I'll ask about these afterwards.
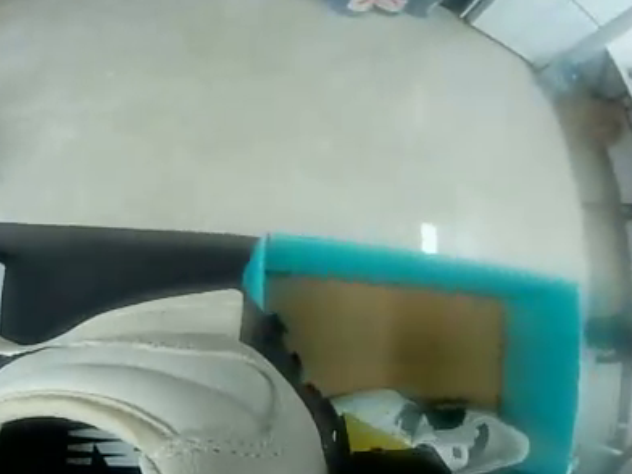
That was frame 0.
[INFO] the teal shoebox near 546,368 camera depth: 365 mm
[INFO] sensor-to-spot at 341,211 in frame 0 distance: 1323 mm
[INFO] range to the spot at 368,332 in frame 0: 399 mm
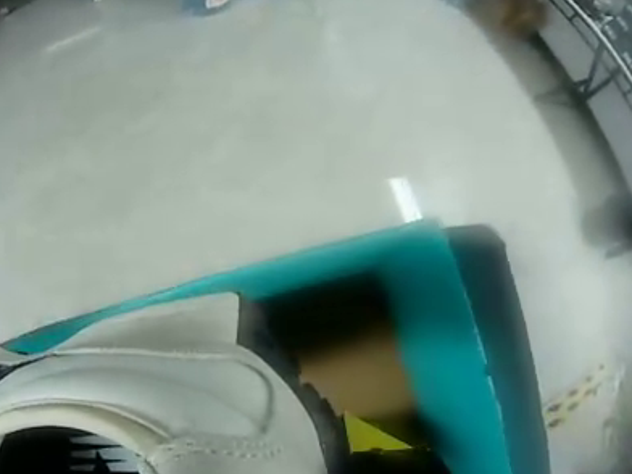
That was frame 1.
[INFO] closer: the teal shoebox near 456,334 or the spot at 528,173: The teal shoebox near 456,334
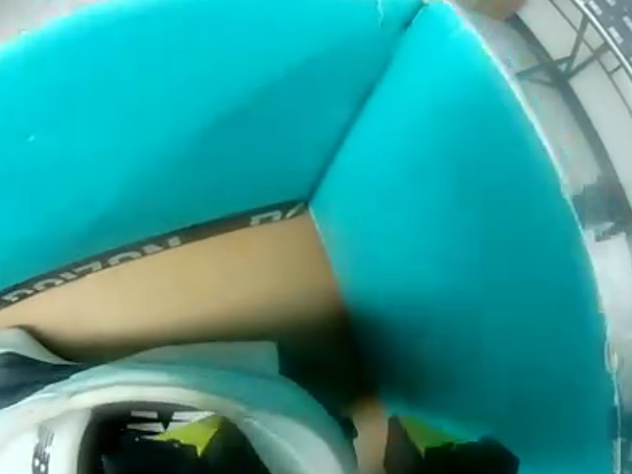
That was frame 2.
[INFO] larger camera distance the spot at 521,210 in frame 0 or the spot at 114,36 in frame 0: The spot at 521,210 in frame 0
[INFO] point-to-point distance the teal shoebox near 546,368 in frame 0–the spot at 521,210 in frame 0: 1585 mm
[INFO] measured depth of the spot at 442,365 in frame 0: 418 mm
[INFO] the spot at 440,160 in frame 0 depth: 1557 mm
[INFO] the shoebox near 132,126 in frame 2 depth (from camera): 82 mm
